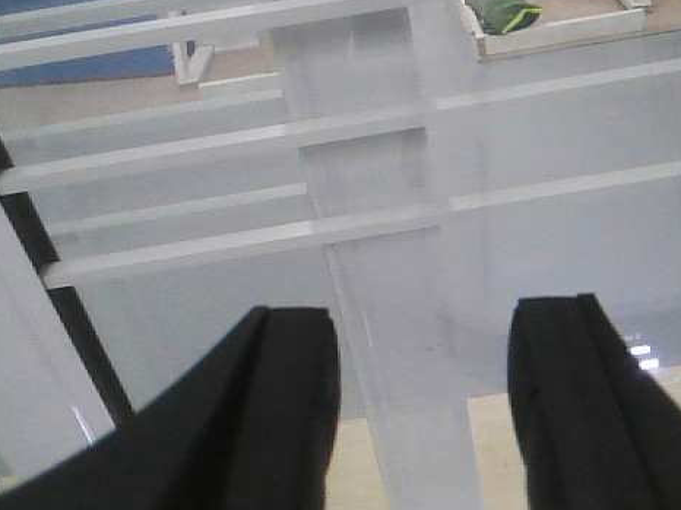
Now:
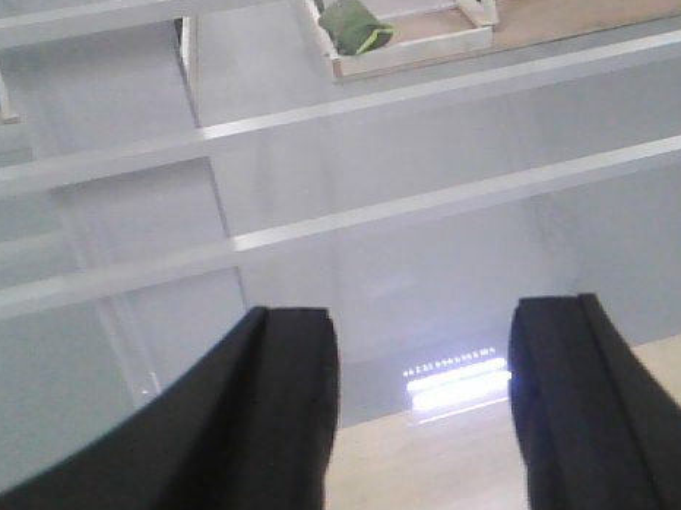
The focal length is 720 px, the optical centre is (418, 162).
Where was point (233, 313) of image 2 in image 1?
[445, 272]
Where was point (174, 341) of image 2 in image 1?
[393, 292]
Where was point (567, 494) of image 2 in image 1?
on the gripper
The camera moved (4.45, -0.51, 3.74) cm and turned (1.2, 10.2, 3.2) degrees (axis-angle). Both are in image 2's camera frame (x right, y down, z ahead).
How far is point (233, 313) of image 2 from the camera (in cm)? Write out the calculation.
In image 1: (445, 272)
Lens distortion: small
With the camera's turn undone = (445, 272) rotated by (-1.2, -10.2, -3.2) degrees = (323, 290)
Parallax in x = 323 - 233 = 90 px
Pixels from centre = 323 - 418 = -95 px
Depth = (focal length * move right - pixels from centre * move ahead) / parallax = (720 * 4.45 - (-95) * 3.74) / 90 = (3204 - (-355.3)) / 90 = 3559.3 / 90 = 39.5 cm
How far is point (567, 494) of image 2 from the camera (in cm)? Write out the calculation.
In image 1: it moves with the camera, so can't triangulate
Estimated depth ≈ 7.5 cm
